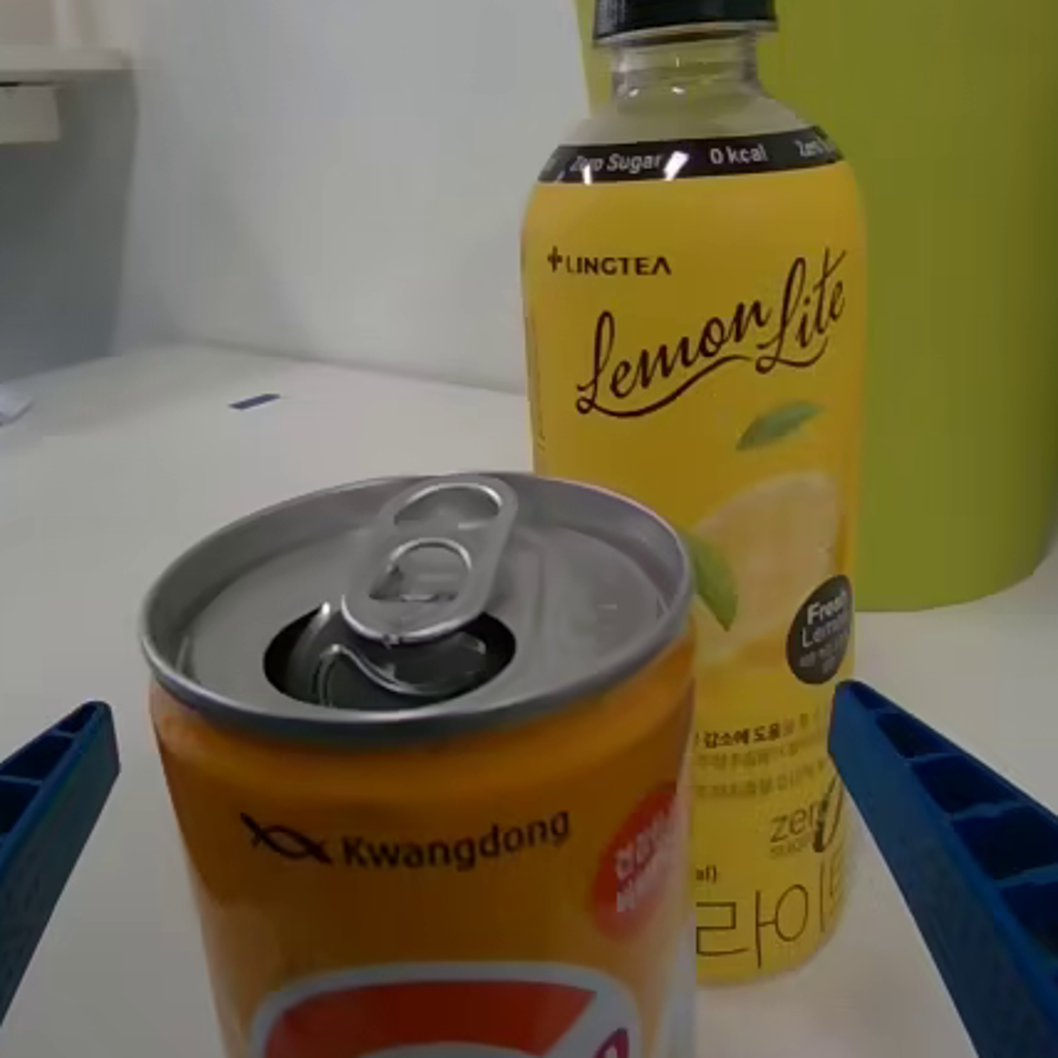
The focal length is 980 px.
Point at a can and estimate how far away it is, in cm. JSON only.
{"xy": [442, 858], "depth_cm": 7.2}
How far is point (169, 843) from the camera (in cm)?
25.5
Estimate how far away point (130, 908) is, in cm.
23.4
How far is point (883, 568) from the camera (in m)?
0.333
